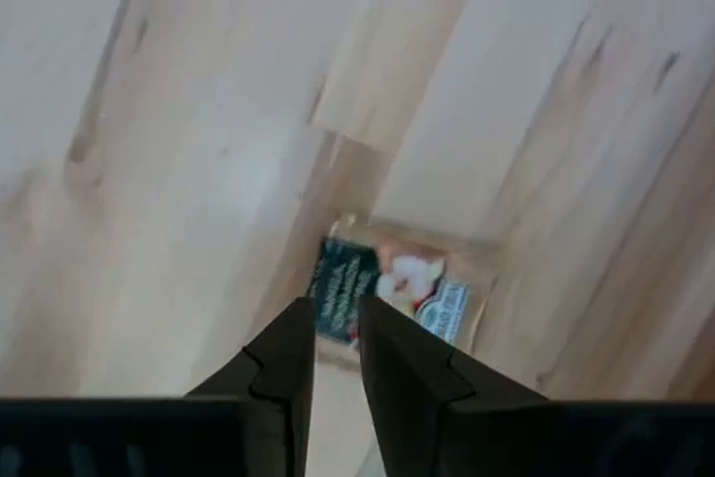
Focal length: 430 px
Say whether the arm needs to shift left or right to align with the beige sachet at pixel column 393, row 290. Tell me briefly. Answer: Looks like right.
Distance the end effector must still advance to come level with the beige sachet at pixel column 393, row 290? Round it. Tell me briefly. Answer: Looks like 6 centimeters.
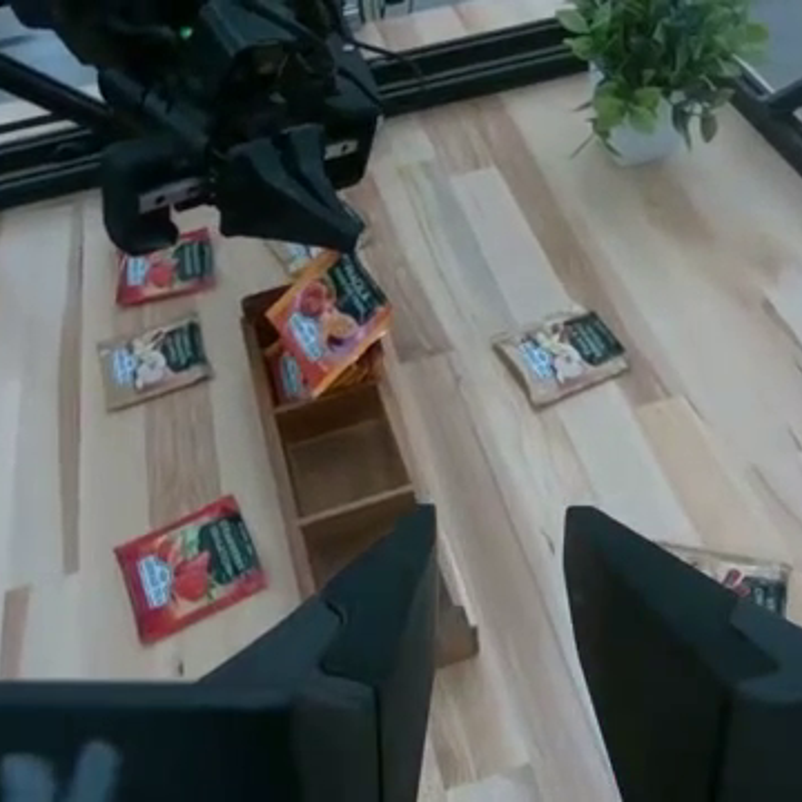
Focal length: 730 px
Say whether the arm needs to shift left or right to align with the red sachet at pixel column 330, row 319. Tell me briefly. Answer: Looks like left.
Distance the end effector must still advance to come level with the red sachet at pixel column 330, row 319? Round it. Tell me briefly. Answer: Looks like 32 centimeters.
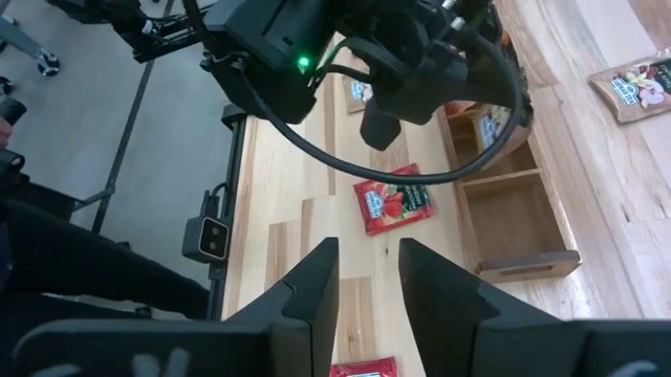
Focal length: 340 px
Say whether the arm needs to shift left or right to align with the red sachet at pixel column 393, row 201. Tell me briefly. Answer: Looks like right.
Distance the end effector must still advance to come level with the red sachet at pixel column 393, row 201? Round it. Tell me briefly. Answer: Looks like 25 centimeters.
